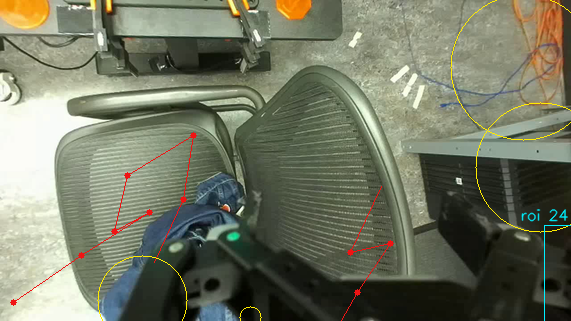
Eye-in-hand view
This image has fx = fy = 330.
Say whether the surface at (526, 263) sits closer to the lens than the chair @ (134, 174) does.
Yes.

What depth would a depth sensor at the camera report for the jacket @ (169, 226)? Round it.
73 cm.

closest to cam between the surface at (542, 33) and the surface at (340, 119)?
The surface at (340, 119).

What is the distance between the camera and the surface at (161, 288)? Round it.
9 cm.

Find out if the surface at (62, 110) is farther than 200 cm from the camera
No.

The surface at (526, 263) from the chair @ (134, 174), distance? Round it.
88 cm.

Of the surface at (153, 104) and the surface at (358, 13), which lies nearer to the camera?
The surface at (153, 104).

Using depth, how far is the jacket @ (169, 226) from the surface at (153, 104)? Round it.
31 cm.

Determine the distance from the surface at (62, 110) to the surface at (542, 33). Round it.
217 cm.

